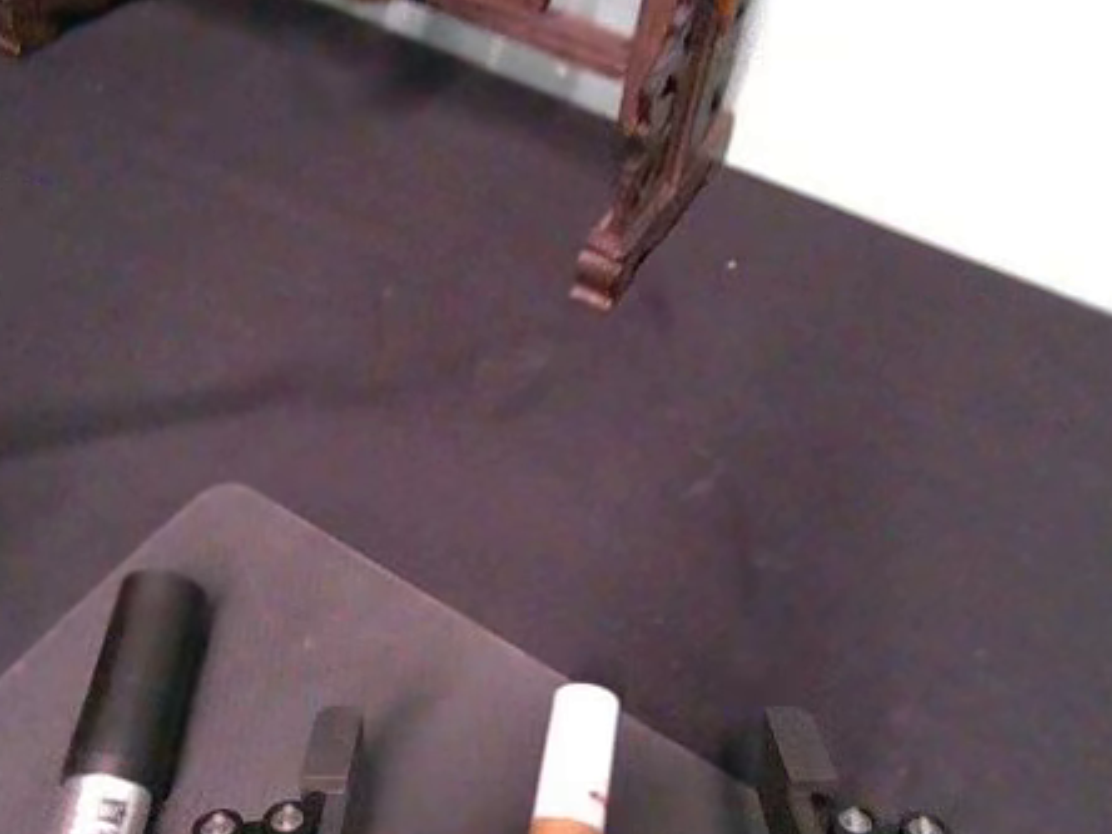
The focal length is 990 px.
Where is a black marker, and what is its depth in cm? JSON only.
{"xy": [136, 707], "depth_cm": 19.7}
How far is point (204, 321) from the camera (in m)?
0.29
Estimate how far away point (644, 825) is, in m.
0.21
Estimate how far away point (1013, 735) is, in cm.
22.5
